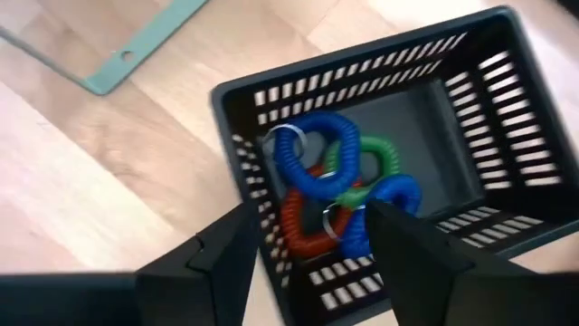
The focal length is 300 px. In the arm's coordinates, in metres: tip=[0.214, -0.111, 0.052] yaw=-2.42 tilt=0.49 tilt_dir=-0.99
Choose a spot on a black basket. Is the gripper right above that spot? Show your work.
Black basket: at (437, 87)
Where the gripper would land: (299, 207)
Error right in the picture ≈ 0.091 m
Error up in the picture ≈ 0.078 m
Picture right, in the arm's axes = (cos(yaw), sin(yaw)) = (cos(-2.42), sin(-2.42)) = (-0.751, -0.661)
Picture up, in the arm's axes = (-sin(yaw), cos(yaw)) = (0.661, -0.751)
Move = error right * picture right + error up * picture up = 0.091 * (-0.751, -0.661) + 0.078 * (0.661, -0.751) = (-0.017, -0.119) m
New position = tip + move = (0.214, -0.111) + (-0.017, -0.119) = (0.197, -0.230) m
Distance to move = sqrt((-0.017)^2 + (-0.119)^2) = 0.120 m
Lined up (within 0.02 m)? 0.120 >= 0.02, so no
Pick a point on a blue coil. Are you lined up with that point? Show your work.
Blue coil: at (396, 190)
Where the gripper would land: (299, 207)
Error right in the picture ≈ 0.050 m
Error up in the picture ≈ 0.010 m
Picture right, in the arm's axes = (cos(yaw), sin(yaw)) = (cos(-2.42), sin(-2.42)) = (-0.751, -0.661)
Picture up, in the arm's axes = (-sin(yaw), cos(yaw)) = (0.661, -0.751)
Move = error right * picture right + error up * picture up = 0.050 * (-0.751, -0.661) + 0.010 * (0.661, -0.751) = (-0.031, -0.041) m
New position = tip + move = (0.214, -0.111) + (-0.031, -0.041) = (0.183, -0.152) m
Distance to move = sqrt((-0.031)^2 + (-0.041)^2) = 0.051 m
Lined up (within 0.02 m)? 0.051 >= 0.02, so no
